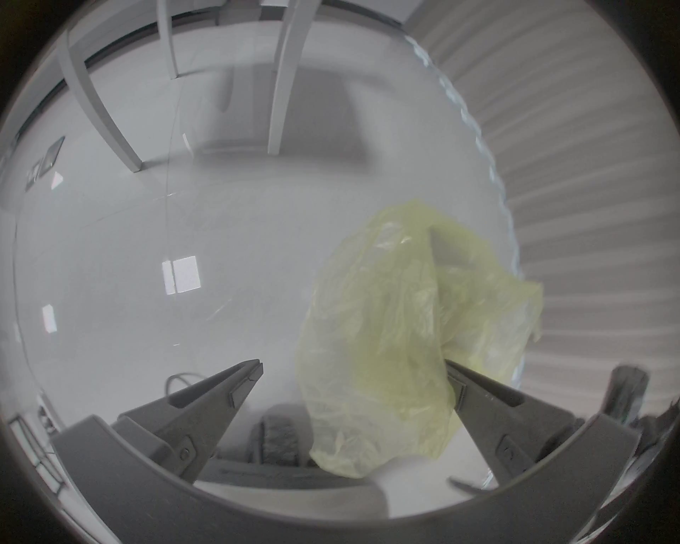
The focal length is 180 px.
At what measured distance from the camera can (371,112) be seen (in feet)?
1.613

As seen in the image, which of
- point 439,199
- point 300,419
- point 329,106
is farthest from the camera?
point 439,199

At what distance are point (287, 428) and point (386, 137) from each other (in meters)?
0.784

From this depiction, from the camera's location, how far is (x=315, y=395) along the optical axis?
0.353 meters

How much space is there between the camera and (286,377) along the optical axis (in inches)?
13.33

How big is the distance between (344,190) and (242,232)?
25.2 centimetres

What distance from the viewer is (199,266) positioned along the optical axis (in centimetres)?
29.5

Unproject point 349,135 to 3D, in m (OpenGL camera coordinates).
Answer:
(0.030, 0.390, -0.447)

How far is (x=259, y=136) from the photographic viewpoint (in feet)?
1.155

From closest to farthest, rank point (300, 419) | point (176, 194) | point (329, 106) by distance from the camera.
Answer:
point (176, 194), point (300, 419), point (329, 106)

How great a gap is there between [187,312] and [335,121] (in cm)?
59.8

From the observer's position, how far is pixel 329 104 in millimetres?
433

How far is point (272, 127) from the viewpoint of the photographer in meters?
0.284

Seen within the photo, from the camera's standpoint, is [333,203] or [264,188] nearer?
[264,188]

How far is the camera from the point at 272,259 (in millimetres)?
350

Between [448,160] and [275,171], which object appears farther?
[448,160]

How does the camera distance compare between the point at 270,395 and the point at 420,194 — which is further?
the point at 420,194

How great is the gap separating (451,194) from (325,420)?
82.2 centimetres

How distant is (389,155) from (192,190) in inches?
20.88

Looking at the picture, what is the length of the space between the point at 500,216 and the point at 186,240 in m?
1.306

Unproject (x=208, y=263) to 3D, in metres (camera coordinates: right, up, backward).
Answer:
(-0.247, 0.018, -0.302)

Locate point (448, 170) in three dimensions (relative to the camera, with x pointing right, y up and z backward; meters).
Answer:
(0.444, 0.416, -0.617)

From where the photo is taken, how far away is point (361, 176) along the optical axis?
447mm
